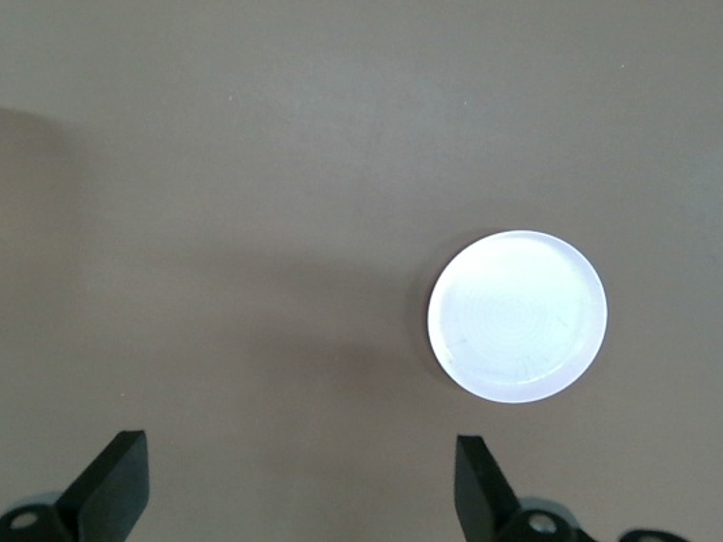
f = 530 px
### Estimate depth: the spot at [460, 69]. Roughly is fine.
About 53 centimeters.

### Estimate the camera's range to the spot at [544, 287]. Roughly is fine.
About 56 centimeters.

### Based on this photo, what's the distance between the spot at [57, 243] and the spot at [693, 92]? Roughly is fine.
About 69 centimeters.

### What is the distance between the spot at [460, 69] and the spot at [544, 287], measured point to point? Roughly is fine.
About 24 centimeters.

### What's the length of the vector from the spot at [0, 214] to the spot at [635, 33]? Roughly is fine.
About 69 centimeters.

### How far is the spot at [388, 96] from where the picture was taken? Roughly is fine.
About 53 centimeters.

